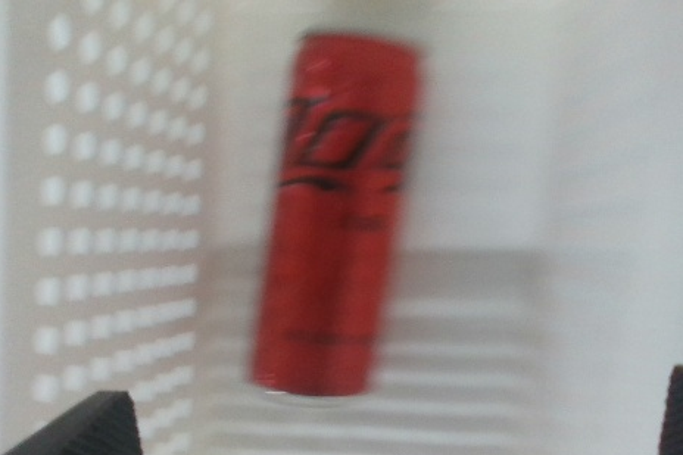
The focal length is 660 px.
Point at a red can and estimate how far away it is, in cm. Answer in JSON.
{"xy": [336, 214], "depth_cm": 25.1}
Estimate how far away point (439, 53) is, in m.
0.310
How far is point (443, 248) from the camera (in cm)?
31.5
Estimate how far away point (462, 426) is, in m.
0.324
